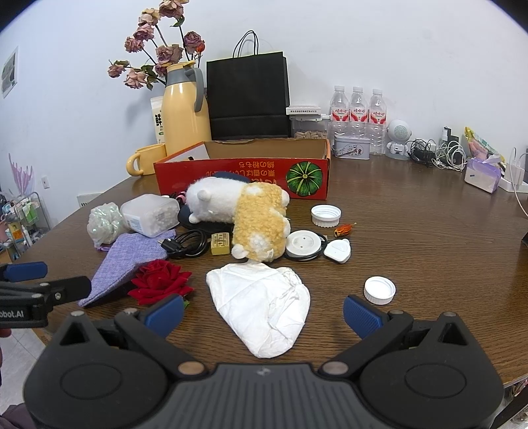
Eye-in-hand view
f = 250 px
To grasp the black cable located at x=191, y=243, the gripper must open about 0.051 m.
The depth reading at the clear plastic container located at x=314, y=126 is 0.657 m.
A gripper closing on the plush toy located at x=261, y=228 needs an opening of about 0.057 m.
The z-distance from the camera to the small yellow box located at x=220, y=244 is 0.278 m.
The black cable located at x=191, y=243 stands 0.020 m high.
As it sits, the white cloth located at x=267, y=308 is 0.018 m tall.
